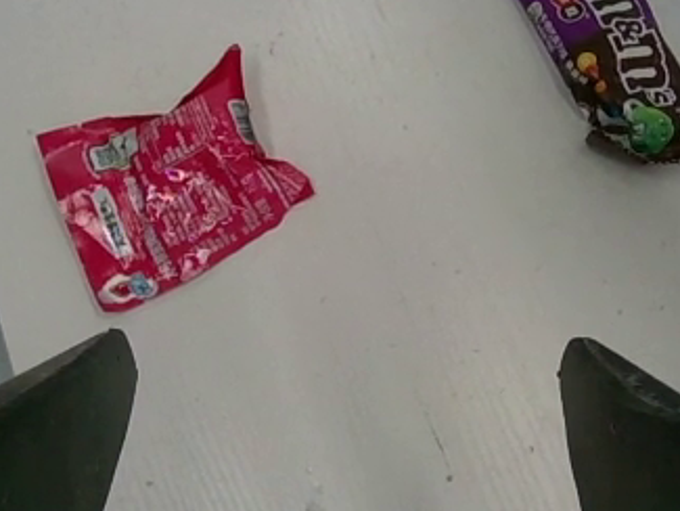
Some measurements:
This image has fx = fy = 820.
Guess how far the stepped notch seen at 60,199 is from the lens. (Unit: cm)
The camera can't see the stepped notch from here.

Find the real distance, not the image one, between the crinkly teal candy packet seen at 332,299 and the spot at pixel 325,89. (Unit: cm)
I don't see the crinkly teal candy packet anywhere in the frame.

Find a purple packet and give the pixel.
614,45

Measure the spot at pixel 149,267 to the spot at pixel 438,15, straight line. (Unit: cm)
About 17.6cm apart.

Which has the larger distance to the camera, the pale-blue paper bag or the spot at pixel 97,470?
I can't find the pale-blue paper bag in this picture.

